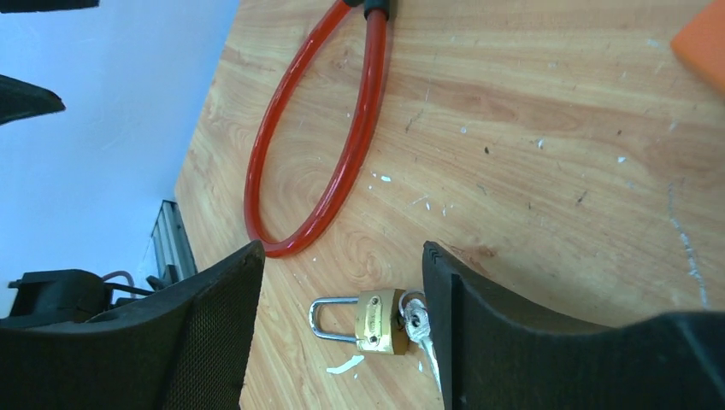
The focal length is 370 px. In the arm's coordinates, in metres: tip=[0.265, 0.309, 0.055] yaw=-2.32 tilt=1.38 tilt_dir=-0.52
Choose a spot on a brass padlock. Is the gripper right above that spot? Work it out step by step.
Brass padlock: at (381, 336)
Going straight down, the gripper lands at: (420, 268)
Offset right in the picture ≈ -0.017 m
Offset up in the picture ≈ -0.031 m
Picture right, in the arm's axes = (cos(yaw), sin(yaw)) = (cos(-2.32), sin(-2.32)) = (-0.681, -0.732)
Picture up, in the arm's axes = (-sin(yaw), cos(yaw)) = (0.732, -0.681)
Move = offset right * picture right + offset up * picture up = -0.017 * (-0.681, -0.732) + (-0.031) * (0.732, -0.681) = (-0.011, 0.034) m
New position = tip + move = (0.265, 0.309) + (-0.011, 0.034) = (0.254, 0.343) m
Length of the move = sqrt((-0.011)^2 + 0.034^2) = 0.036 m
Lined up (within 0.02 m)? 0.036 >= 0.02, so no
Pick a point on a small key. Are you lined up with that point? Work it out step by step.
Small key: at (414, 312)
Going straight down, the gripper lands at: (420, 268)
Offset right in the picture ≈ 0.001 m
Offset up in the picture ≈ -0.021 m
Picture right, in the arm's axes = (cos(yaw), sin(yaw)) = (cos(-2.32), sin(-2.32)) = (-0.681, -0.732)
Picture up, in the arm's axes = (-sin(yaw), cos(yaw)) = (0.732, -0.681)
Move = offset right * picture right + offset up * picture up = 0.001 * (-0.681, -0.732) + (-0.021) * (0.732, -0.681) = (-0.016, 0.014) m
New position = tip + move = (0.265, 0.309) + (-0.016, 0.014) = (0.249, 0.323) m
Length of the move = sqrt((-0.016)^2 + 0.014^2) = 0.021 m
Lined up (within 0.02 m)? 0.021 >= 0.02, so no
